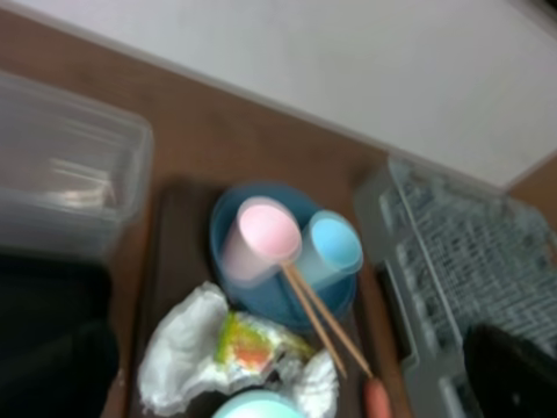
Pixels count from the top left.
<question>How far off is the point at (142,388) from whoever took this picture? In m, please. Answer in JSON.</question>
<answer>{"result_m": 0.335}</answer>
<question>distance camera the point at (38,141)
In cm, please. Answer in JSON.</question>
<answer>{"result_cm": 41.3}</answer>
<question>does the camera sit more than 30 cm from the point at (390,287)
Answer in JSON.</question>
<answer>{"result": true}</answer>
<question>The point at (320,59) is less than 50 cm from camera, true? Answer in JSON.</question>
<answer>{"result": false}</answer>
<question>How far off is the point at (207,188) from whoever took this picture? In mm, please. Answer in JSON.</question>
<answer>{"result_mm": 526}</answer>
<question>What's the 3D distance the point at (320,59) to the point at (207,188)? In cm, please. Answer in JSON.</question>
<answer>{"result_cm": 32.9}</answer>
